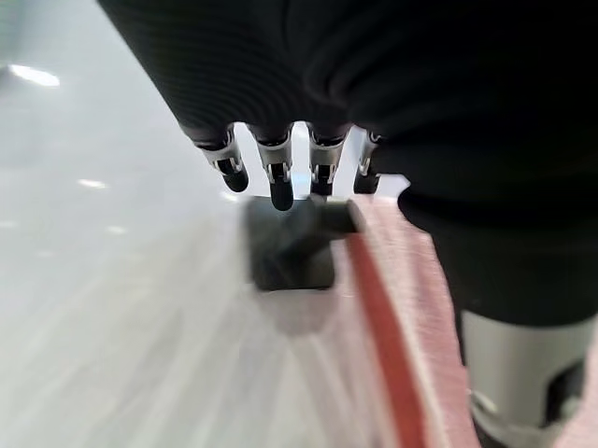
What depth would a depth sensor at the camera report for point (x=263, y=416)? 8 inches
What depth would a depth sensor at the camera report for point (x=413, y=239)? 8 inches
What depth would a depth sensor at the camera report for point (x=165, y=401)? 7 inches
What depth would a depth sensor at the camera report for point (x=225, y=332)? 8 inches
